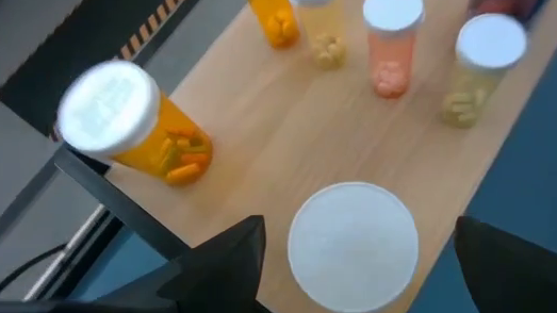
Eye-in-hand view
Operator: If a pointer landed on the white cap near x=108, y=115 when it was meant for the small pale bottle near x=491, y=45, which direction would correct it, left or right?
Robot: right
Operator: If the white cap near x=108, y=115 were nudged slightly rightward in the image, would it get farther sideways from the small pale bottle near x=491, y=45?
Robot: no
